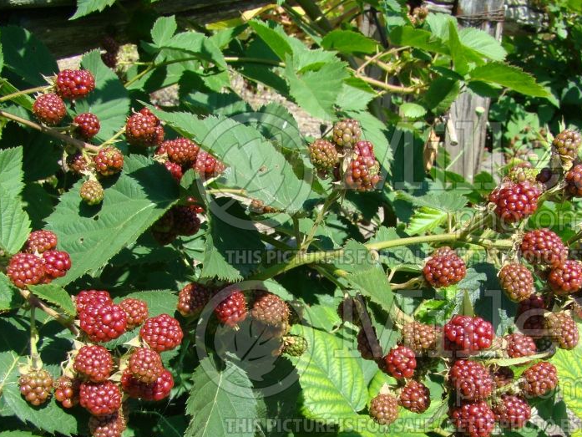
dist the green leaf located at column 216, row 433 to the cluster of berries located at column 346, row 157: 12.5 cm
viewer distance to the spot at column 234, row 387: 35.9 cm
estimated depth of the green leaf located at column 216, row 433: 34.0 cm
the spot at column 95, row 339 to the spot at column 234, row 387 straight line: 6.5 cm
camera range to the cluster of berries located at column 346, row 157: 33.3 cm
Euclidean the spot at column 570, row 280–the spot at column 125, row 223: 19.2 cm
camera-to-spot at column 125, row 223 distance: 35.9 cm
the spot at column 570, row 280 depth from viewpoint: 34.8 cm
